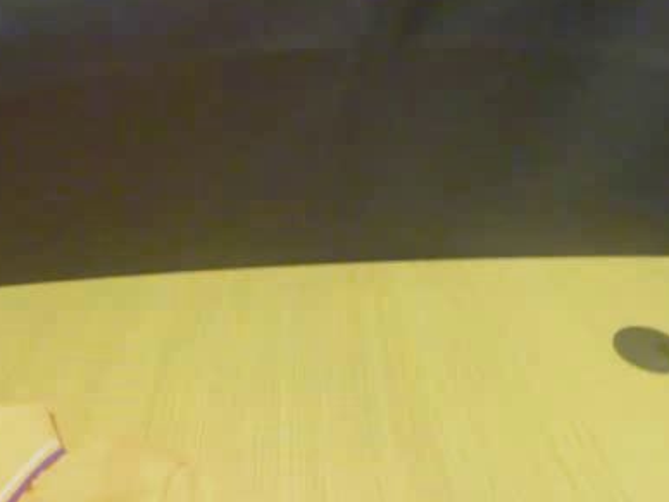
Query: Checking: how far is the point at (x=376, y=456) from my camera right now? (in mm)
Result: Estimated at 247 mm.
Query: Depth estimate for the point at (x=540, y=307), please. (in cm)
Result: 36.7 cm from the camera.
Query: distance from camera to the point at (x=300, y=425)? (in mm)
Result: About 271 mm.
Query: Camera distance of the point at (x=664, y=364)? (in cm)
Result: Its depth is about 29.9 cm.
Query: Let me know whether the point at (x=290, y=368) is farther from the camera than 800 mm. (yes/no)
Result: No.
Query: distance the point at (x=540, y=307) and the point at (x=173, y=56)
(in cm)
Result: It's about 33.3 cm.
